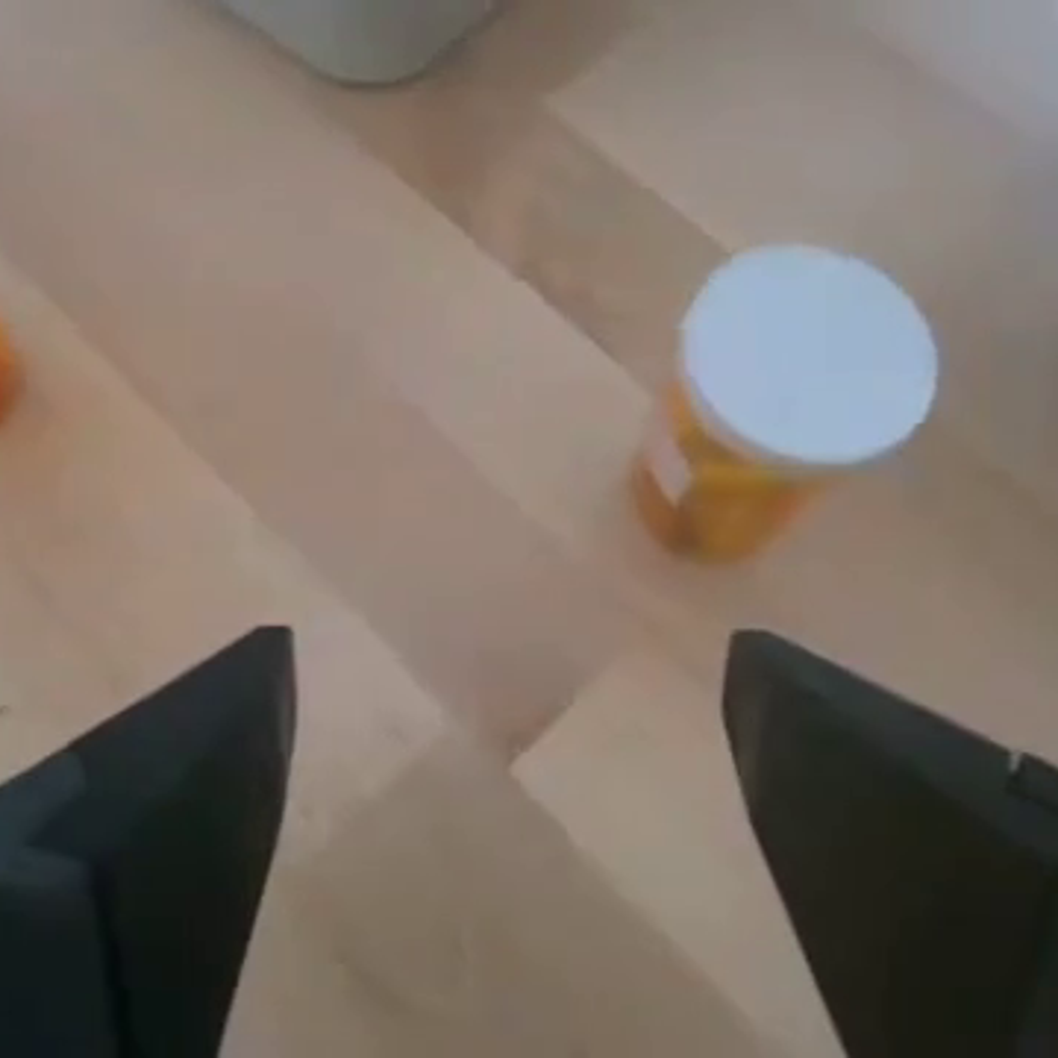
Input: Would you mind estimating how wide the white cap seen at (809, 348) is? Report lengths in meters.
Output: Roughly 0.048 m.
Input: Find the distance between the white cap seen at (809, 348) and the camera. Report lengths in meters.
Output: Roughly 0.175 m.
